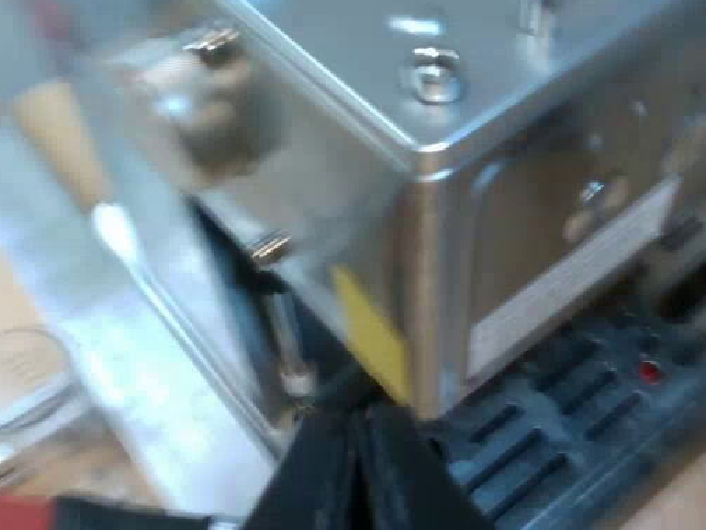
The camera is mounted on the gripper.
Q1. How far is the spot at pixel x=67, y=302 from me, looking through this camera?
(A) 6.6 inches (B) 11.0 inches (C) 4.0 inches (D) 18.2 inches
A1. D

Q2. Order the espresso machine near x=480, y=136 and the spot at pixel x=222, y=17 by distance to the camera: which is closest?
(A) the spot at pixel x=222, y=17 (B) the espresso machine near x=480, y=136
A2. B

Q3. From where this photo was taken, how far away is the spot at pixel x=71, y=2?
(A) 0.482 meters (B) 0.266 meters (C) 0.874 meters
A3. B

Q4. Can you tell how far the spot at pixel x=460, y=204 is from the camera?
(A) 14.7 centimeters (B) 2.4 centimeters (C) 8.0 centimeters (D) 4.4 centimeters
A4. A

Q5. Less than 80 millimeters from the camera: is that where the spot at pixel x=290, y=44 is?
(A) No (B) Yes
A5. A

